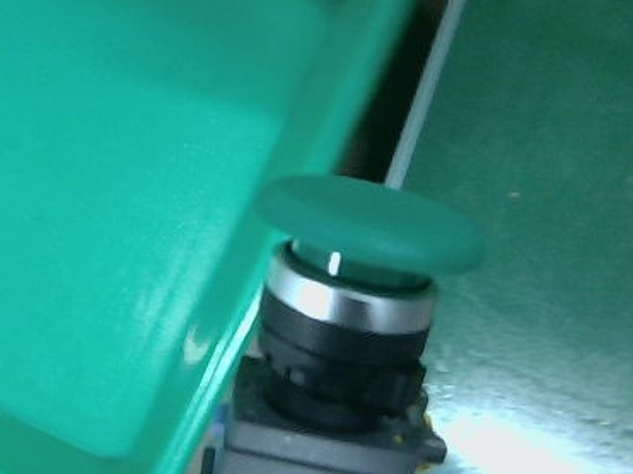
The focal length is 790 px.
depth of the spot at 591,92 21.4 cm.
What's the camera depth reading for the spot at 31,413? 30.9 cm.
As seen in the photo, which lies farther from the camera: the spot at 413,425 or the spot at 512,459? The spot at 512,459.
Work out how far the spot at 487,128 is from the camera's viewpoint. 21.6 cm.
